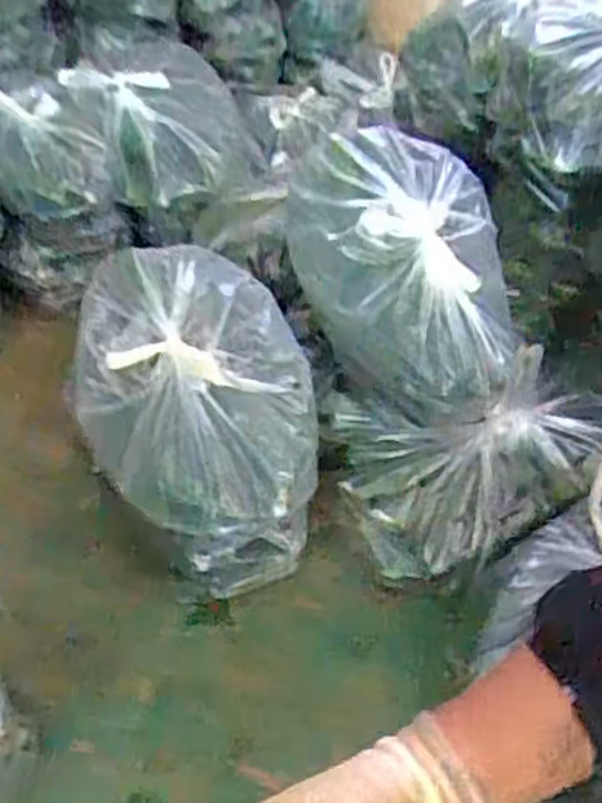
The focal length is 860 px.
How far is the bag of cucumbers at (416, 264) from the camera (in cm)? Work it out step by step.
Edges: (397, 129), (399, 394)
Physical span ~ 27.6 cm
Span in pixels = sqrt((399 - 397)**2 + (394 - 129)**2) = 265 px
Distance from the camera = focal length * physical span / span in pixels = 860 * 27.6 / 265 = 89.6 cm
